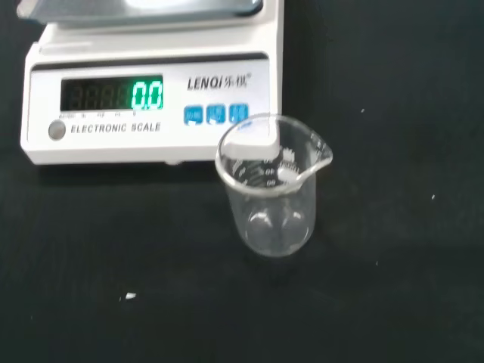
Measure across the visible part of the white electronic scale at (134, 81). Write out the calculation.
Real span ~ 18.7 cm
Opposite edges: (24, 82), (281, 82)
Apparent span = 281 - 24 = 257 px
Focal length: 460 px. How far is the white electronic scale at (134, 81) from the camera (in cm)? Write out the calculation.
Distance from the camera = focal length * real span / apparent span = 460 * 18.7 / 257 = 33.5 cm
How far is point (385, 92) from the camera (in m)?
0.357
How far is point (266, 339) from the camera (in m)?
0.256
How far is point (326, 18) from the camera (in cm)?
41.7
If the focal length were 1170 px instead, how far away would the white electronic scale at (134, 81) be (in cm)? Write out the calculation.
Distance from the camera = focal length * real span / apparent span = 1170 * 18.7 / 257 = 85.1 cm
